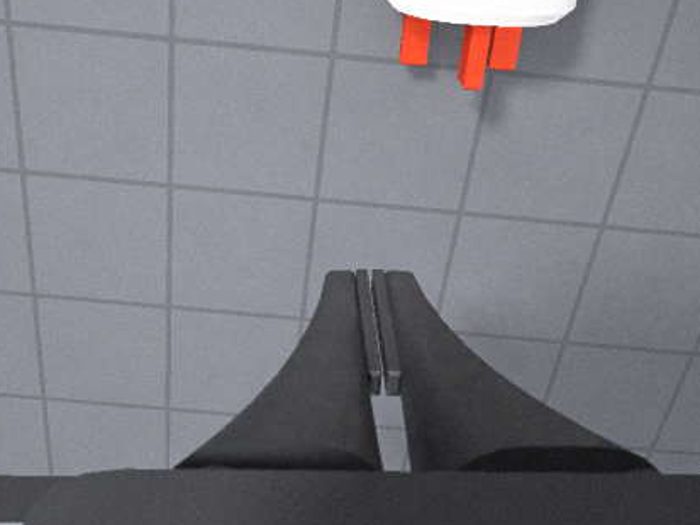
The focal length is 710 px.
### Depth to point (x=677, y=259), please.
8.7 inches.

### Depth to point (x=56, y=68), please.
7.2 inches.

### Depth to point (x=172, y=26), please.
7.0 inches.

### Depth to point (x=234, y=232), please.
8.3 inches.

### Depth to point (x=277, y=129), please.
7.6 inches.

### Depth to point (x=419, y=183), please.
8.0 inches.

